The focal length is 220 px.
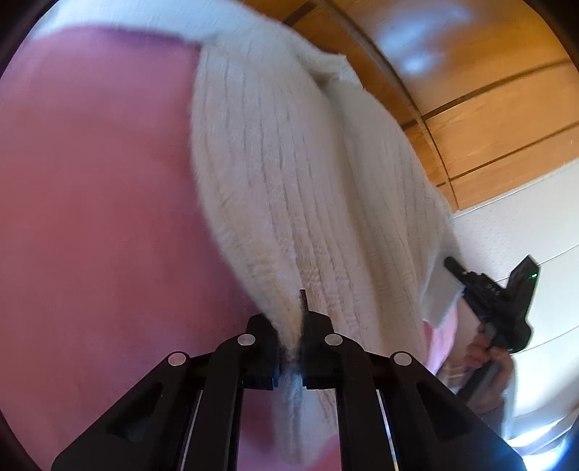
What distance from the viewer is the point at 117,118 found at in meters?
0.074

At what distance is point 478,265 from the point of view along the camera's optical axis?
2.835 feet

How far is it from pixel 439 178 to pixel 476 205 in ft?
1.289

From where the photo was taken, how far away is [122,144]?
0.076 meters

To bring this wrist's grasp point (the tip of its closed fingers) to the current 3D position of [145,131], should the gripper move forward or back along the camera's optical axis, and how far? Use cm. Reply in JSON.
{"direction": "back", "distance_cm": 4.3}

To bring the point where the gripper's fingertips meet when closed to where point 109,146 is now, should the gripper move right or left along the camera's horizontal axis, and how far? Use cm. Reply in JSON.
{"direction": "left", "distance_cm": 8.2}

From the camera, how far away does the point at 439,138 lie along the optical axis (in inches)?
18.52

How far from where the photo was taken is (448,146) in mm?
493

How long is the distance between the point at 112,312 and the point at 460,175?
0.927m

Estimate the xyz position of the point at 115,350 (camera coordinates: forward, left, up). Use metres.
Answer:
(0.057, 0.064, -0.040)

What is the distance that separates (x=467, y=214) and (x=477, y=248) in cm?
19.4

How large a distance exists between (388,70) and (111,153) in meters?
0.482

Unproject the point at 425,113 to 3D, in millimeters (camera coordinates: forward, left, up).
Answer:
(405, -340, 315)

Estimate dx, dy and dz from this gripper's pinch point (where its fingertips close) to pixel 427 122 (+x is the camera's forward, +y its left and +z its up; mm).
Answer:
(299, -361, 341)

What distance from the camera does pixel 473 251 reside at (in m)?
0.872

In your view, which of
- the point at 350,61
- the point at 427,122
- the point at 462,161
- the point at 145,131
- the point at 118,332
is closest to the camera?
the point at 118,332

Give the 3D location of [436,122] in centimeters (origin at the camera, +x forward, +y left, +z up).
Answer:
(42.1, -38.7, 31.0)

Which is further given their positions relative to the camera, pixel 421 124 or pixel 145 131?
pixel 421 124

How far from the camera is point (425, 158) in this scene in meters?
0.562

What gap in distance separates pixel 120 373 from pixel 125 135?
0.104m

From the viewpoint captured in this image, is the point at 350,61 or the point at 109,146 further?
the point at 350,61

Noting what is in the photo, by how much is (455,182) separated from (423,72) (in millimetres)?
508

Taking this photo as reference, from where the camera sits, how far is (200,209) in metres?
0.103

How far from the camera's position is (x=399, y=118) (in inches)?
17.07

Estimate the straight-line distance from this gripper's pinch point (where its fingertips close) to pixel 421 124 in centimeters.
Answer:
57.2

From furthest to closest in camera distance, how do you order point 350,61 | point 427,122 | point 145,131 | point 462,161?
point 462,161
point 427,122
point 350,61
point 145,131
